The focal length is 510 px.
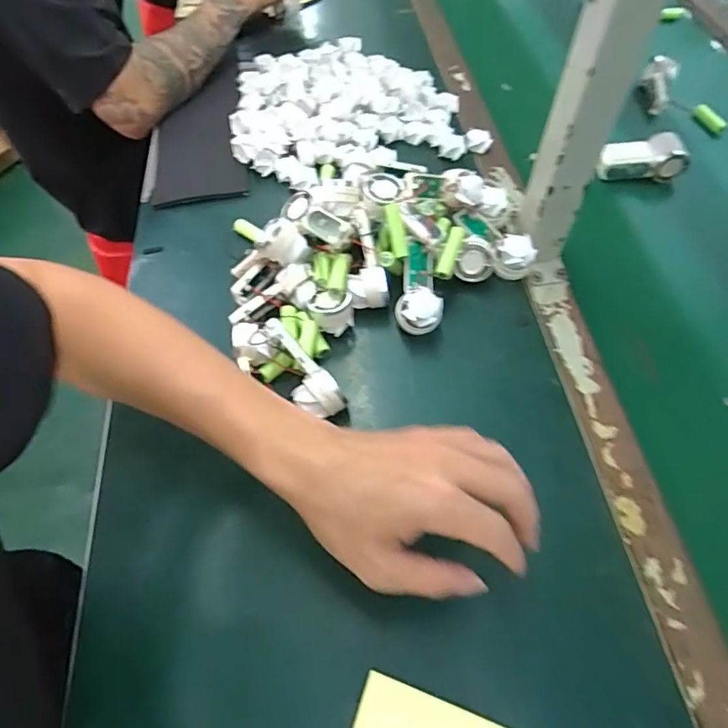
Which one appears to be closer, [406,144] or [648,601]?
[648,601]

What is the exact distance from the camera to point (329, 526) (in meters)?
0.29

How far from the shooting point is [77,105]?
0.65m

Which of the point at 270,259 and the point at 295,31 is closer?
the point at 270,259

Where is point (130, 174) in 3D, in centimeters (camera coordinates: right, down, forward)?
(-42.0, -34.1, 91.3)

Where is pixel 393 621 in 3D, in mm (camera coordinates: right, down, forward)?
(21, 181, 357)

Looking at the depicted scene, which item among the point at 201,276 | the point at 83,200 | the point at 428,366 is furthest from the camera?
the point at 83,200

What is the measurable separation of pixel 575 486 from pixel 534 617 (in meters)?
0.11

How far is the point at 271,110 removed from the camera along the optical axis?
0.67 meters

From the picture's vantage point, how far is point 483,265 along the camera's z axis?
495mm

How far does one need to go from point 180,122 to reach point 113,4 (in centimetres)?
17.6

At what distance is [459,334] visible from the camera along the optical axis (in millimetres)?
487

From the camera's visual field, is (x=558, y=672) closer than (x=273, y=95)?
Yes

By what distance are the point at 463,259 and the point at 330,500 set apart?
29.7 centimetres

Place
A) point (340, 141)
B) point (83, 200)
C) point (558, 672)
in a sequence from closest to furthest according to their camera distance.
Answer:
1. point (558, 672)
2. point (340, 141)
3. point (83, 200)

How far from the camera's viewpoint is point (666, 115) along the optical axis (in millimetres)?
679

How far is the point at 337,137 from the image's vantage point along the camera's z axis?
2.068 feet

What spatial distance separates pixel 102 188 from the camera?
93.4cm

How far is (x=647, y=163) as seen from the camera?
59.7cm

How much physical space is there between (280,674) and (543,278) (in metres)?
0.42

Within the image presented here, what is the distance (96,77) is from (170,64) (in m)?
0.10

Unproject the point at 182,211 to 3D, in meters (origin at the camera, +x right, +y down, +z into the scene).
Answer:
(-0.209, -0.177, 0.587)

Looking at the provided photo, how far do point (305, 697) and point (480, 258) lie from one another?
0.39 m
